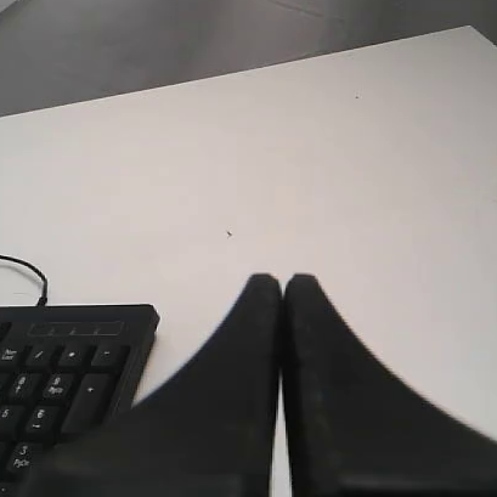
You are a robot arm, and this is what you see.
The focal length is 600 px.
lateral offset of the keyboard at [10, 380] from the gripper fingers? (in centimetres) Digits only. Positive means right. -14.4
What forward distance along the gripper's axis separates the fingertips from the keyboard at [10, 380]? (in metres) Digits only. 0.171
